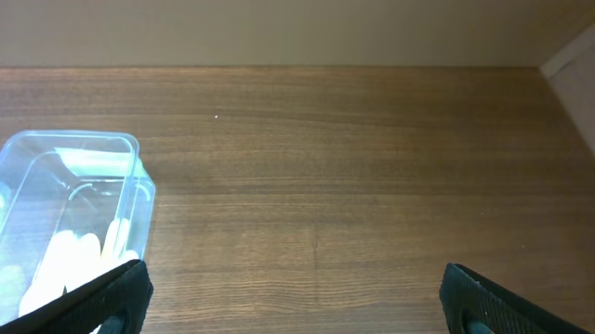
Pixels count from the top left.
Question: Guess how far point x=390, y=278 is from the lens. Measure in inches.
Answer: I'd say 14.7 inches.

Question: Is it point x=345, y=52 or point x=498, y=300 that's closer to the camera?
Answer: It looks like point x=498, y=300 is nearer.

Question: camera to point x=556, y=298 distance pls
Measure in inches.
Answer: The depth is 15.0 inches.

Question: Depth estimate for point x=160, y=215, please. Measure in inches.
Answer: Estimated at 15.2 inches.

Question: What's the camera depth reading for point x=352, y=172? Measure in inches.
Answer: Depth: 17.4 inches.

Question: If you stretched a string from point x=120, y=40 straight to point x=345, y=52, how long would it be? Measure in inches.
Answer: approx 14.0 inches

